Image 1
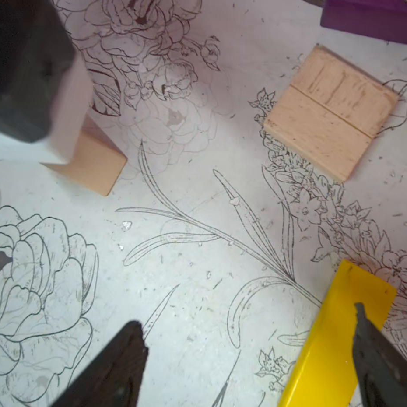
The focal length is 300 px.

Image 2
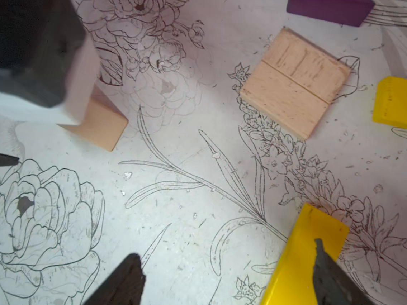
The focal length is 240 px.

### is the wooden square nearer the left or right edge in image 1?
right

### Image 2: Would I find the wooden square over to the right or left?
right

